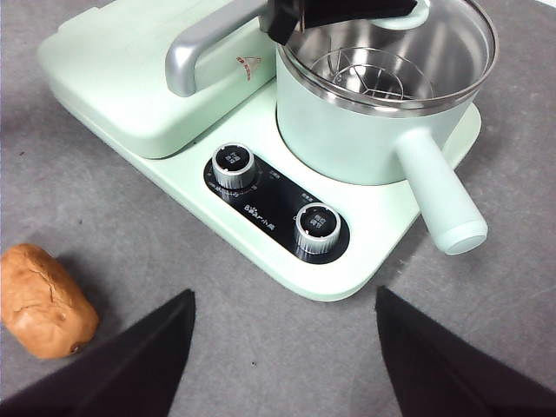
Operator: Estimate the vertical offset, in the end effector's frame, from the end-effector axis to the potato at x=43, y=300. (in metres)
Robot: down: 0.089 metres
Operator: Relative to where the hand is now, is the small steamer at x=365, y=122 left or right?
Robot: right
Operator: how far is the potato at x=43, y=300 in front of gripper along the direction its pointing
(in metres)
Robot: 0.130 metres
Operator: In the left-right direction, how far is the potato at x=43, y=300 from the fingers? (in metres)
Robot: left: 0.170 metres
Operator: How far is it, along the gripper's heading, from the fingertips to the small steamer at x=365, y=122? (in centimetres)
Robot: 16.2 centimetres
